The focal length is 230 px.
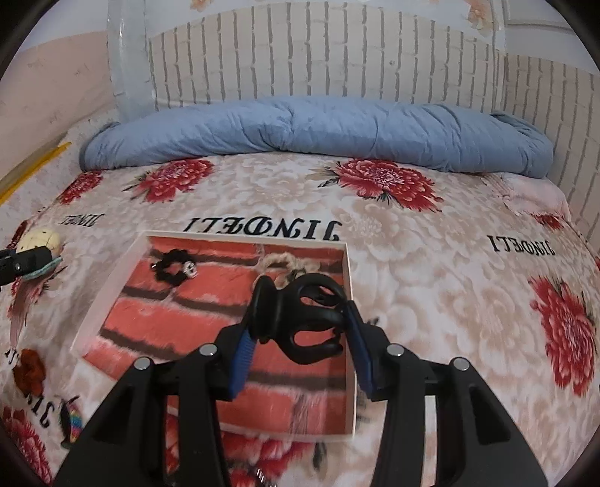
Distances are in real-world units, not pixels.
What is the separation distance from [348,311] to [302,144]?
0.60 m

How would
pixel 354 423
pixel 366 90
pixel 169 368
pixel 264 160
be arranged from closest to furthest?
pixel 169 368 < pixel 354 423 < pixel 264 160 < pixel 366 90

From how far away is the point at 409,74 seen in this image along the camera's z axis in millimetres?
733

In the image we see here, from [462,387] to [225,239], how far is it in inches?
12.62

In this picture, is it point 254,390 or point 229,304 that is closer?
point 254,390

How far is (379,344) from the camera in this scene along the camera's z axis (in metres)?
0.08

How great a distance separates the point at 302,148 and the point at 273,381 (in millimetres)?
591

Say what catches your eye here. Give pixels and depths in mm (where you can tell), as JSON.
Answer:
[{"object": "beige scrunchie", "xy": [286, 259], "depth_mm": 293}, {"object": "tray", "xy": [109, 296], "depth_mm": 240}, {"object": "black scrunchie", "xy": [173, 269], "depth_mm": 301}, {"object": "brown scrunchie", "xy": [30, 369]}]

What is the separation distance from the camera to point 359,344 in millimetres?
81

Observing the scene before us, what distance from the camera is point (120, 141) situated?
0.63 metres

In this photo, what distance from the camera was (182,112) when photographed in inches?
27.32

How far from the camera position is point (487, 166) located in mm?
520

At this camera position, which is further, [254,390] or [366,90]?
[366,90]

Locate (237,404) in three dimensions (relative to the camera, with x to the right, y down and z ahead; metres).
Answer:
(-0.061, 0.153, 0.179)

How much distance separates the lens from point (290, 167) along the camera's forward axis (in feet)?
1.86

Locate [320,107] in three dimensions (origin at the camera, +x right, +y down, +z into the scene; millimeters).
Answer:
(60, -431, 628)

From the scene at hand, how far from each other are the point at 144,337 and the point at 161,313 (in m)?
0.04

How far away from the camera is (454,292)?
0.872 feet
